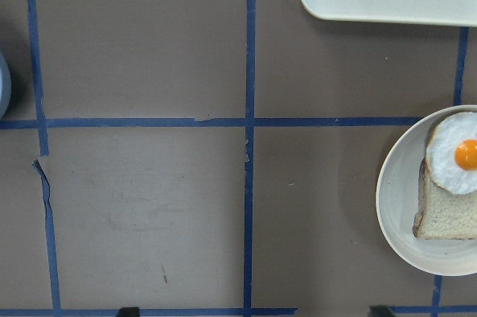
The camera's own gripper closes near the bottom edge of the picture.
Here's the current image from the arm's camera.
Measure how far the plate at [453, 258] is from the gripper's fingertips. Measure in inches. Close to 15.8 in.
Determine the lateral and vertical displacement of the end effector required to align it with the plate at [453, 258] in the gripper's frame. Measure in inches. Shift 10.6 in right and 2.7 in down.
